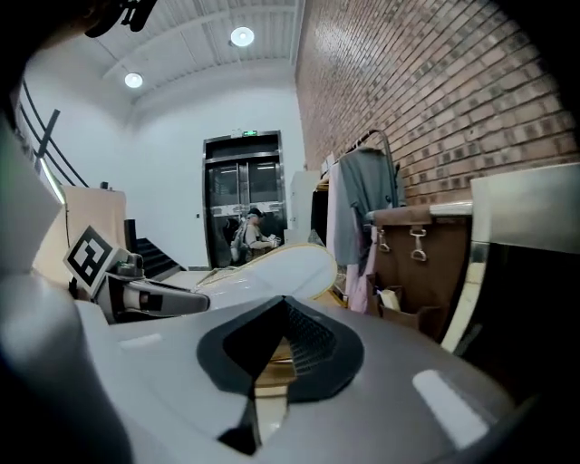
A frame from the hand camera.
> Measure the straight-line distance from pixel (336, 209) to pixel (208, 186). [m] Round it.
Best guess: 3.3 m.
> Measure the straight-line distance from pixel (163, 220) to pixel (326, 104). [m] Round it.
Best guess: 4.1 m.
> Measure the straight-line distance from pixel (198, 304) to pixel (349, 156). [m] Round it.
Best guess: 0.8 m.
> What's the distance from my viewpoint to pixel (336, 209), in m? Round it.
Approximately 0.6 m.
